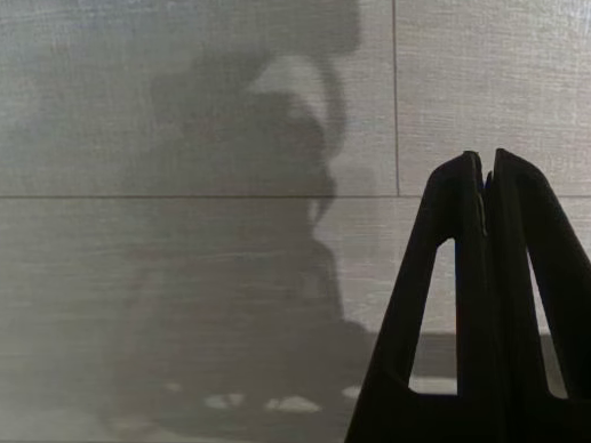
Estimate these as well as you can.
**Hey, which is nearer the camera, pixel 552,49 or pixel 337,380?**
Pixel 552,49

**I wonder if pixel 149,5 is further away from the camera than pixel 242,375.**
No

**what is distance between pixel 552,49 and pixel 337,380
Use centimetres.**
About 26.5 centimeters

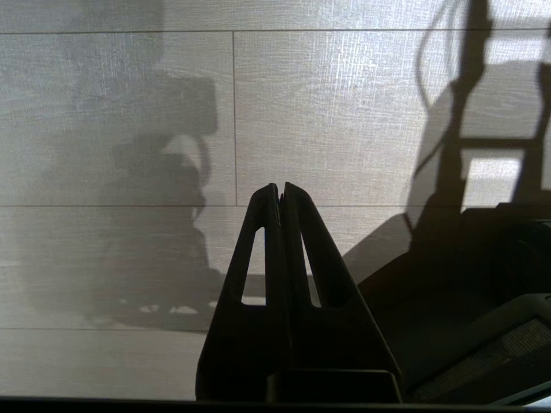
**Hey, which is nearer the camera, pixel 425,305 or pixel 503,178?**
Pixel 503,178

**I wonder if pixel 77,63 is further away from the camera than pixel 24,283.**
No

**what is distance between pixel 77,63 and pixel 319,89
Use centimetres.**
About 26.0 centimeters

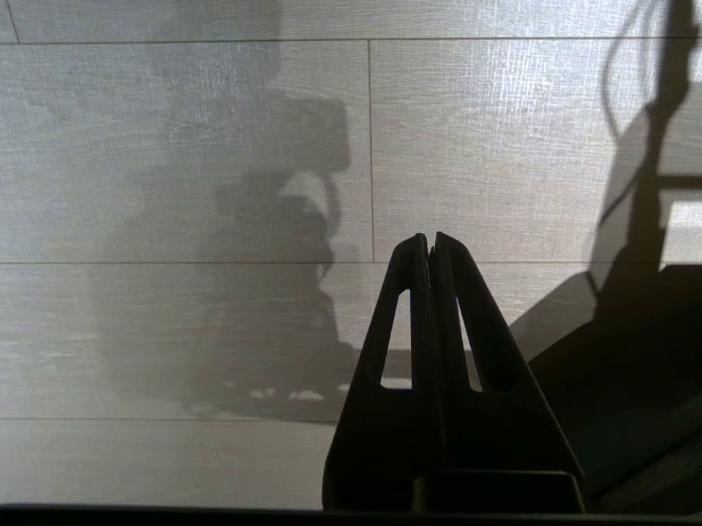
**Hey, which is nearer the camera, pixel 218,103 or pixel 306,402?**
Pixel 218,103

**what is distance between pixel 308,59 and pixel 218,103
Use centimetres.**
About 8.6 centimeters

